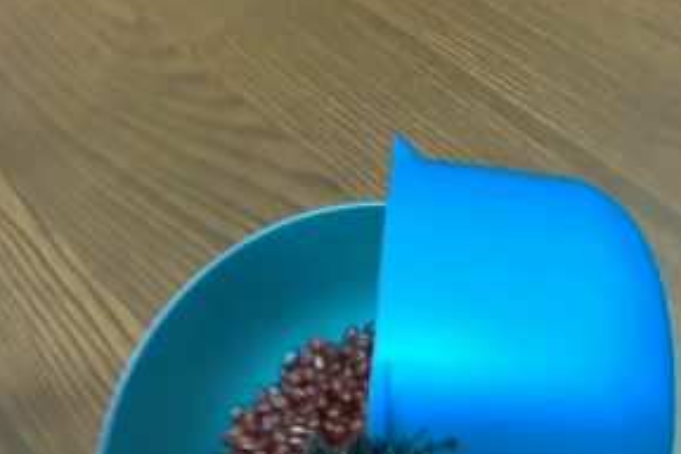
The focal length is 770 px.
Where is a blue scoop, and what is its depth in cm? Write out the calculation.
Pixel: (523, 360)
Endpoints: (372, 378), (672, 403)
Span in the image = sqrt((672 - 372)^2 + (403 - 378)^2) = 301 px
Physical span ≈ 4.0 cm
Distance = focal length * physical span / span in the image = 770 * 4.0 / 301 = 10.2 cm
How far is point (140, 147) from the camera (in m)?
0.42
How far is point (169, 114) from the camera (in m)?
0.43
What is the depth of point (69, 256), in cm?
39.7
